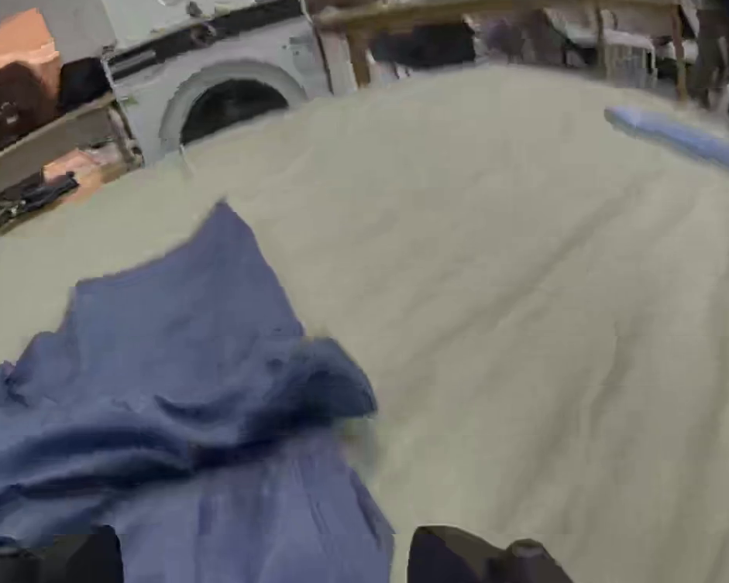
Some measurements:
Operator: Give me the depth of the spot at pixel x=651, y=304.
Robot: Its depth is about 223 millimetres.
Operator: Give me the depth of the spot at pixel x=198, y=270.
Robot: Its depth is about 306 millimetres.
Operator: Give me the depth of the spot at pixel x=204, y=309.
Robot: Its depth is about 264 millimetres.
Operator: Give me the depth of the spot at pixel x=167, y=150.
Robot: Its depth is about 1168 millimetres.
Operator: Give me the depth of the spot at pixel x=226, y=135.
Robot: Its depth is about 785 millimetres.
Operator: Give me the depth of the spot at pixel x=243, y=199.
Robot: Its depth is about 455 millimetres.
